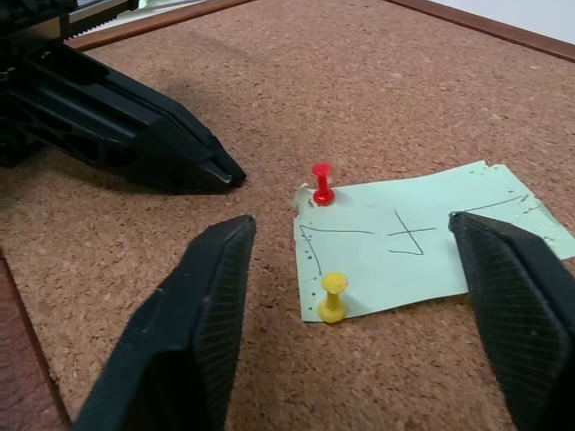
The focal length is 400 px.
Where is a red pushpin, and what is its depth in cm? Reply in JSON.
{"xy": [322, 183], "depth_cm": 13.3}
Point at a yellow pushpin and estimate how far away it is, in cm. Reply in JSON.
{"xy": [334, 295], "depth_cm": 10.0}
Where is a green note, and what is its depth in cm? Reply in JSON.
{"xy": [429, 242], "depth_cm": 12.3}
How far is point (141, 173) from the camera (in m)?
0.133
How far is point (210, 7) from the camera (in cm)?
26.7
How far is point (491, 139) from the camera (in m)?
0.162
